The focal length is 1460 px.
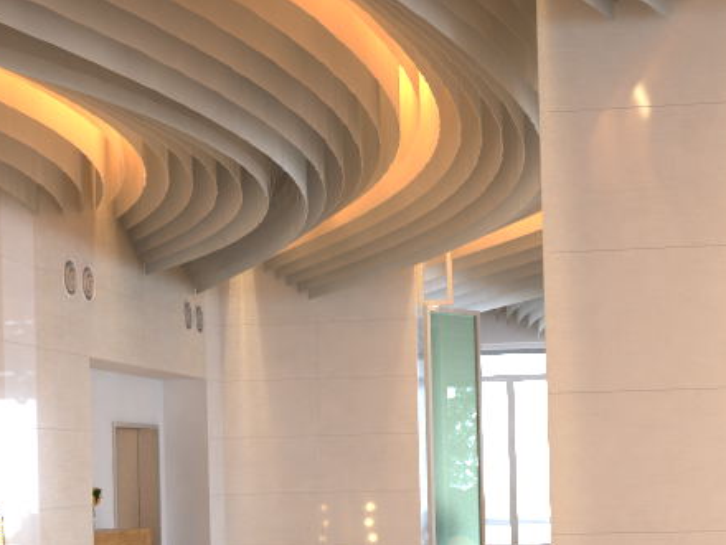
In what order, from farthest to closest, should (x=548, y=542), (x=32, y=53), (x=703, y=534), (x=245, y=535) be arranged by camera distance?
1. (x=548, y=542)
2. (x=245, y=535)
3. (x=32, y=53)
4. (x=703, y=534)

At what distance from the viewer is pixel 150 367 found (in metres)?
14.6

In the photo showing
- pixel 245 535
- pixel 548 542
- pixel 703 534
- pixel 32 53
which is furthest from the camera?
pixel 548 542

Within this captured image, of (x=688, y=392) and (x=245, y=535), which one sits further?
(x=245, y=535)

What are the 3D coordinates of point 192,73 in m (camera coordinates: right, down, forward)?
(-0.87, -1.00, 7.74)

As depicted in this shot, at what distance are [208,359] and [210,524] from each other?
184 cm

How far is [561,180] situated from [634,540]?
1626mm

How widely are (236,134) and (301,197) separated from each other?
2.23 metres

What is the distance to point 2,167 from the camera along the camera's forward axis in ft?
36.1

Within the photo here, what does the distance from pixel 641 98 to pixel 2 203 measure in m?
6.34

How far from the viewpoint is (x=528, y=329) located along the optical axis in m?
22.0

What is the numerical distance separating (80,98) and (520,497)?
15.6 metres

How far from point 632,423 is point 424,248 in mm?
7664

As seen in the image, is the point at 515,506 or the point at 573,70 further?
the point at 515,506

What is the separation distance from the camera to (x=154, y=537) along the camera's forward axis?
52.5ft

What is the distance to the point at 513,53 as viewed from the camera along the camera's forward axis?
24.8ft

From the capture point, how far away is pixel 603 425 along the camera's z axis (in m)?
6.38

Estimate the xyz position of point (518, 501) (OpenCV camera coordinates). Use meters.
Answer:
(2.53, 3.70, 23.44)

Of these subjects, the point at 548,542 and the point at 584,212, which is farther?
the point at 548,542

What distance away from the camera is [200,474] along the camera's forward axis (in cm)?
1626

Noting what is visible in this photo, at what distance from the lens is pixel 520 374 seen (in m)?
23.7

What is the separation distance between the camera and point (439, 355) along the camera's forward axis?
55.0 ft

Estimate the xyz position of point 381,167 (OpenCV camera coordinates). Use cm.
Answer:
(16, -84, 1206)
